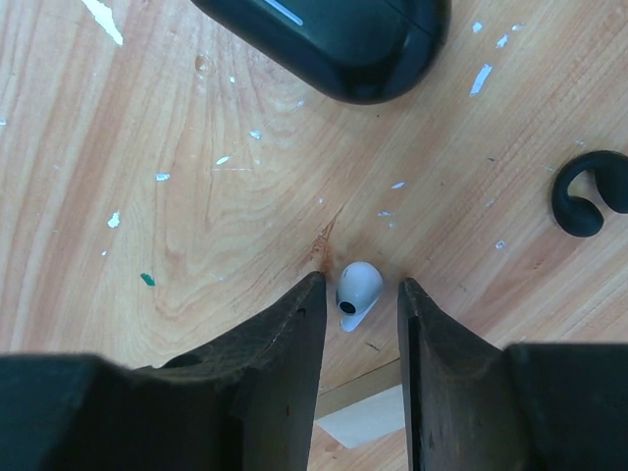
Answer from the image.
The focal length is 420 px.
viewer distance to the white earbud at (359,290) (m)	0.14
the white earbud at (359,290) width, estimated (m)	0.02
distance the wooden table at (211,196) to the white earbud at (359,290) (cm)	6
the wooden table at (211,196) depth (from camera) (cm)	14
